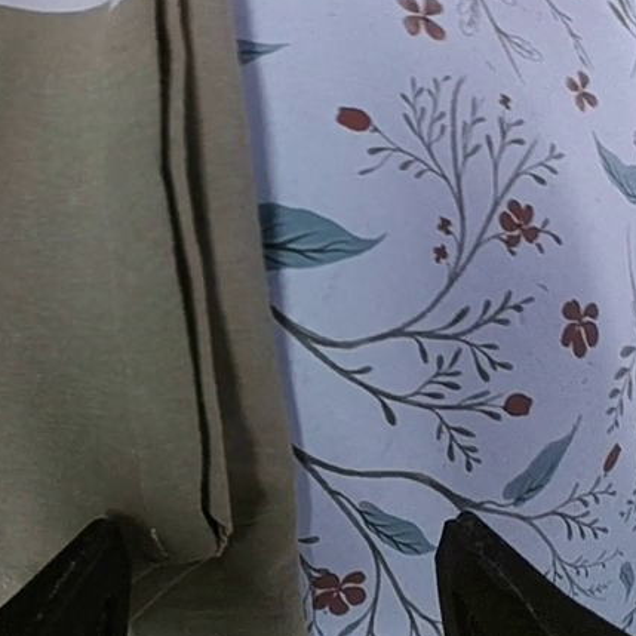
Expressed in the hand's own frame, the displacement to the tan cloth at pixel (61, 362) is 0.041 m to the left, 0.037 m up and 0.011 m forward.
